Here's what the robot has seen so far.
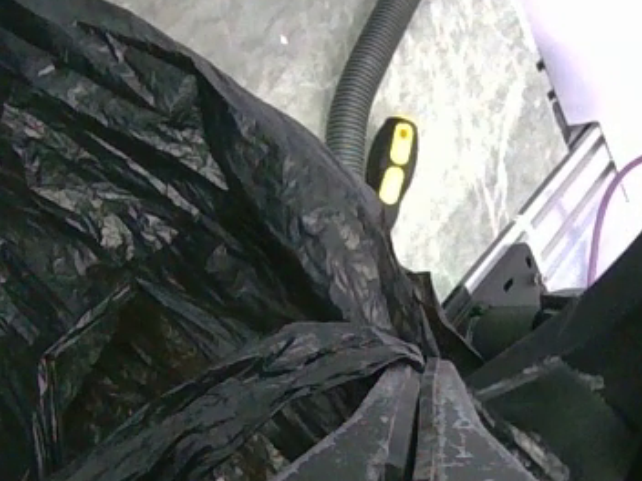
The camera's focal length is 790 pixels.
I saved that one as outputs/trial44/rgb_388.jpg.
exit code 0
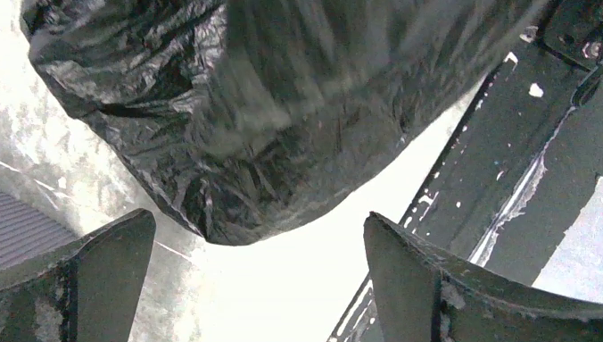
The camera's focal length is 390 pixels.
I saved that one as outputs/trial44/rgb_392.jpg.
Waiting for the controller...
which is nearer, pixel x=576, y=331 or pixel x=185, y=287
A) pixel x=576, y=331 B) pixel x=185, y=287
A
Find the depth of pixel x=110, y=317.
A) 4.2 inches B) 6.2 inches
A
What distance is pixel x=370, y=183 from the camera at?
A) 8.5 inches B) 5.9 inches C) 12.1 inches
C
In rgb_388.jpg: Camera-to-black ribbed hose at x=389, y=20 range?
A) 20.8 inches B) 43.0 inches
A
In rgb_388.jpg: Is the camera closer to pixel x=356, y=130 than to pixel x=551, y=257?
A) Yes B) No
A
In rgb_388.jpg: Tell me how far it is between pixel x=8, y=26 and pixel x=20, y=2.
0.4 inches.
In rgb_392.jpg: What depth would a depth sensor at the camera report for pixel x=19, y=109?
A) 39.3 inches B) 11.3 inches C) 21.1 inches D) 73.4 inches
B
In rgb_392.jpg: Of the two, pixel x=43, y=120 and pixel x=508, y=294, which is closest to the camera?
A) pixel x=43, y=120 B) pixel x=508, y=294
B
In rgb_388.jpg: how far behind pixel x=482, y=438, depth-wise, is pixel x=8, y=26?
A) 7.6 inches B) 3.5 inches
A
